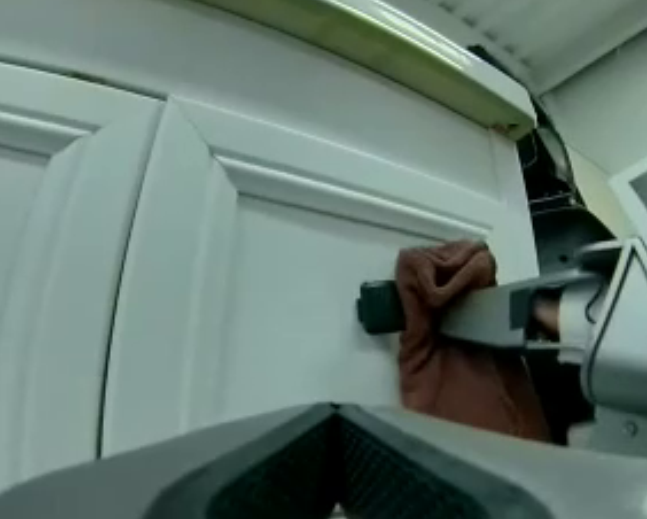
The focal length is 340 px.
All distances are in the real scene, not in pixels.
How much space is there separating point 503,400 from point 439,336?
0.171ft

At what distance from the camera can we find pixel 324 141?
218 millimetres

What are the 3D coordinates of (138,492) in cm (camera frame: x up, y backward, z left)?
(-4.7, -5.8, 3.6)

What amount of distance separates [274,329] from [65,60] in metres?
0.20

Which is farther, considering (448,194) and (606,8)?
(606,8)

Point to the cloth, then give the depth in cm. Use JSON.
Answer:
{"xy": [446, 354], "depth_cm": 19.7}

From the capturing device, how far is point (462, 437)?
0.09 m

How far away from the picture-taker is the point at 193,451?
7.7cm

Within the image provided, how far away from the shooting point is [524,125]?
0.33 m

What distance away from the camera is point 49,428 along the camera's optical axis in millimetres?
123

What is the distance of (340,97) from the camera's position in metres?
0.25

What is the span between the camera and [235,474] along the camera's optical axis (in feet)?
0.22

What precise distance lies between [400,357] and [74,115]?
233 mm

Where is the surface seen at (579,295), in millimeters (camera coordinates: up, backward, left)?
(-17, -127, -109)

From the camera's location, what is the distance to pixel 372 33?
0.780 ft

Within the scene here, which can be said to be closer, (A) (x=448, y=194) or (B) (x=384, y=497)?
(B) (x=384, y=497)

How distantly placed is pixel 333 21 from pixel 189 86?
4.88 inches

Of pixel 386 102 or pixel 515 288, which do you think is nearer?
pixel 515 288
